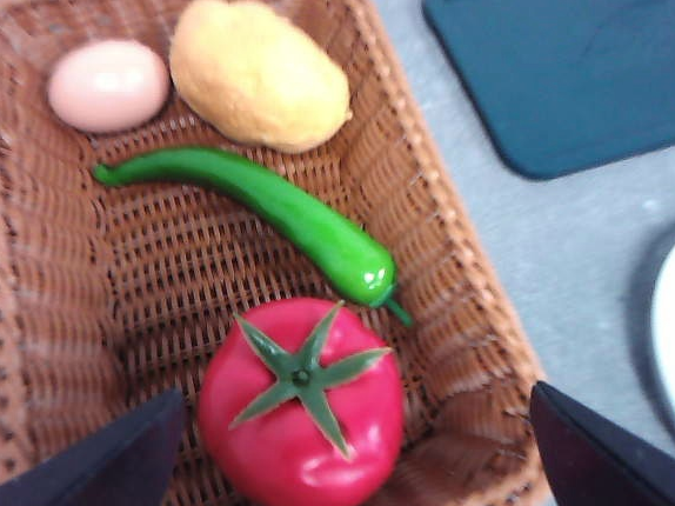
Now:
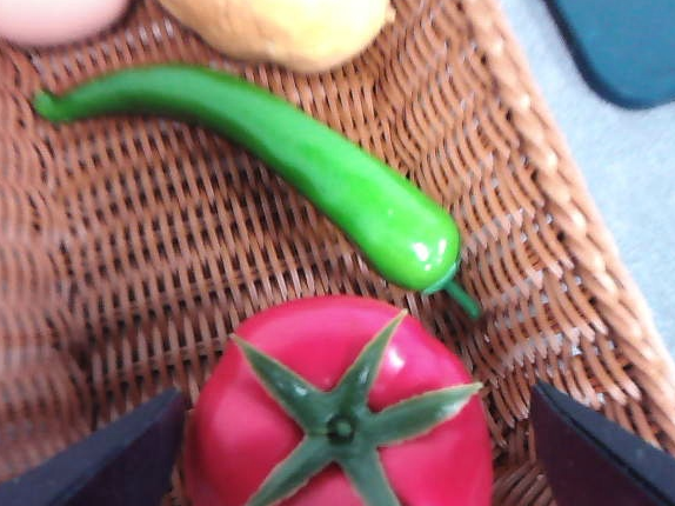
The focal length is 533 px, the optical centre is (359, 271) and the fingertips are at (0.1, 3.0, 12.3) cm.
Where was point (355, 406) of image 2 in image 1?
[310, 363]
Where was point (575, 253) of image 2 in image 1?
[466, 275]
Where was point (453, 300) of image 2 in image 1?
[392, 313]
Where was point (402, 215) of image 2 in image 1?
[352, 250]
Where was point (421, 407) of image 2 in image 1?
[352, 362]
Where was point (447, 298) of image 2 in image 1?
[389, 312]
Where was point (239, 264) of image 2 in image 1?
[237, 287]
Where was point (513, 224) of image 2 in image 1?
[430, 258]
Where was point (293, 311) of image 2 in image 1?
[273, 305]
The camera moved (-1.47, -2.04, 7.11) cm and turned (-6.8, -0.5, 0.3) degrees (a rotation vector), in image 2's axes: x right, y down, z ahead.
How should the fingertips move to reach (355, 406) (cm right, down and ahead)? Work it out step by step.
Match in image 1: (310, 363)
Lens distortion: small
Without the rotation = (310, 363) rotated by (6.8, 0.5, -0.3) degrees = (316, 299)
Shift in y = 299 - 406 = -107 px
Pixels from centre = 299 - 271 = 28 px
Depth = (focal length * move down - pixels from centre * move ahead) / shift = (533 * (-2.04) - 28 * 7.11) / (-107) = (-1087.32 - 199.08) / (-107) = -1286.4 / (-107) = 12.0 cm
Right of the camera = (x - centre x) * depth / focal length = (355 - 359) * 12.0 / 533 = -0.1 cm
Down from the camera = (y - centre y) * depth / focal length = (406 - 271) * 12.0 / 533 = 3.0 cm
From the fingertips = (right, down, depth) - fingertips = (-0.1, 3.0, 12.0) - (0.1, 3.0, 12.3) = (-0.2, 0.0, -0.3) cm
Between the fingers? yes
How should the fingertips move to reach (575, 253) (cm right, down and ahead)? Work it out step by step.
Match in image 1: (466, 275)
Lens distortion: small
Without the rotation = (466, 275) rotated by (6.8, 0.5, -0.3) degrees = (471, 211)
Shift in x = 471 - 575 = -104 px
Pixels from centre = 471 - 359 = 112 px
Depth = (focal length * move right - pixels from centre * move ahead) / shift = (533 * (-1.47) - 112 * 7.11) / (-104) = (-783.51 - 796.32) / (-104) = -1579.83 / (-104) = 15.2 cm
Right of the camera = (x - centre x) * depth / focal length = (575 - 359) * 15.2 / 533 = 6.2 cm
Down from the camera = (y - centre y) * depth / focal length = (253 - 271) * 15.2 / 533 = -0.5 cm
From the fingertips = (right, down, depth) - fingertips = (6.2, -0.5, 15.2) - (0.1, 3.0, 12.3) = (6.1, -3.5, 2.9) cm
Between the fingers? no
